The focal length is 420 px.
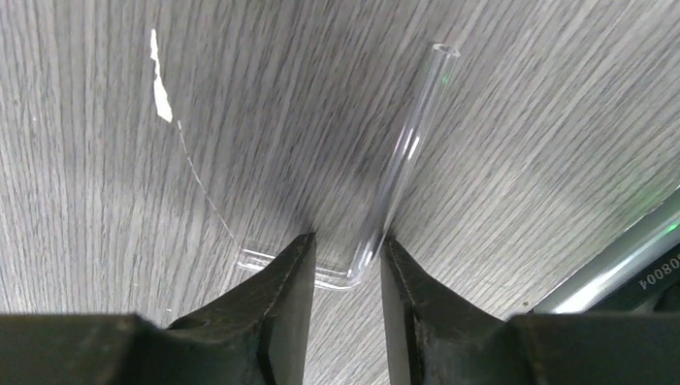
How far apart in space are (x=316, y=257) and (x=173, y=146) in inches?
2.46

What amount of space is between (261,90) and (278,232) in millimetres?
54

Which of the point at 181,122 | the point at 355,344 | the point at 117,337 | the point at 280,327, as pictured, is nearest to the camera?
the point at 117,337

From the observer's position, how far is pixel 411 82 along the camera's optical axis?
0.111m

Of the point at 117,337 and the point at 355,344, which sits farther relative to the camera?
the point at 355,344

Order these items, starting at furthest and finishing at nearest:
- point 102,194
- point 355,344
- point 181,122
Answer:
point 355,344
point 102,194
point 181,122

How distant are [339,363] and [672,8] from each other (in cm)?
18.2

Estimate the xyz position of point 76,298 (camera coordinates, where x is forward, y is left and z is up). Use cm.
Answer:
(19.0, 11.9, -4.8)

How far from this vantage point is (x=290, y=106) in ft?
0.391

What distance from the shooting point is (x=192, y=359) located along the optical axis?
0.045m

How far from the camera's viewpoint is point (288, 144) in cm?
12.7

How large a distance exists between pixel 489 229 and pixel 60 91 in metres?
0.139

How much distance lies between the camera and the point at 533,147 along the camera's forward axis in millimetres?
118

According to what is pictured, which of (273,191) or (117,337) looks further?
(273,191)

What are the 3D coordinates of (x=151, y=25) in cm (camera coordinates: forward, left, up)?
(10.9, 4.8, 4.3)

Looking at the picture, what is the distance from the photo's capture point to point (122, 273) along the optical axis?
0.176m

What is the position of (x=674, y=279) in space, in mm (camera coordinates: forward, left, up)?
(134, -112, -29)

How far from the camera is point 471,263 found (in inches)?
5.89

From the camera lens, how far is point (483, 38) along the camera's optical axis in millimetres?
102

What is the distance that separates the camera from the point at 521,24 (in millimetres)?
99

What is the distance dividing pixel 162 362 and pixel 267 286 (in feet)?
0.190

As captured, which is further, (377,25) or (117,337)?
(377,25)
